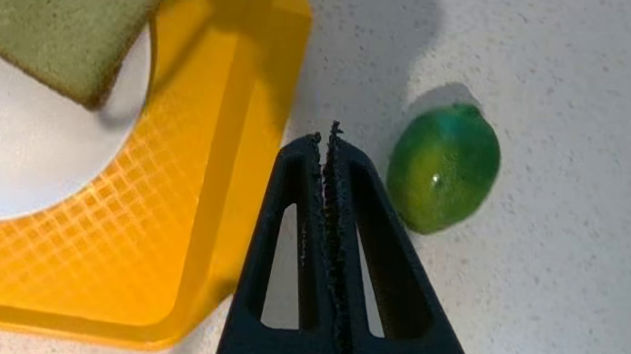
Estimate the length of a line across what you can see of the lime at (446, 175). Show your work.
Real size ≈ 6.7 cm
Opposite edges: (416, 117), (468, 215)
Apparent size = sqrt((468 - 416)^2 + (215 - 117)^2) = 111 px
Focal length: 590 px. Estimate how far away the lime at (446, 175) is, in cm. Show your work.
Depth = focal length * real size / apparent size = 590 * 6.7 / 111 = 35.6 cm
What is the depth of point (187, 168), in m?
0.374
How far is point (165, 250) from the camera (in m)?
0.385
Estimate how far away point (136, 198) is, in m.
0.374
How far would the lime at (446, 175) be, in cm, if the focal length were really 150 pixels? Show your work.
Depth = focal length * real size / apparent size = 150 * 6.7 / 111 = 9.1 cm
